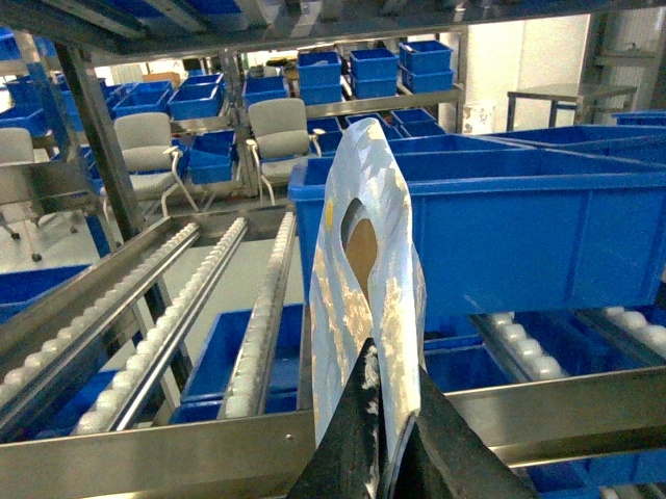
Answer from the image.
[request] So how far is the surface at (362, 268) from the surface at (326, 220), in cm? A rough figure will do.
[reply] about 4 cm
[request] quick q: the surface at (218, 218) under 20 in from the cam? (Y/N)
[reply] N
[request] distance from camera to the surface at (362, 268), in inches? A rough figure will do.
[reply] about 5 in
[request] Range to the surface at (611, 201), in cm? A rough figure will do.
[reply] about 49 cm
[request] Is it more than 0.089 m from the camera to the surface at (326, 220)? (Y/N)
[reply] Y
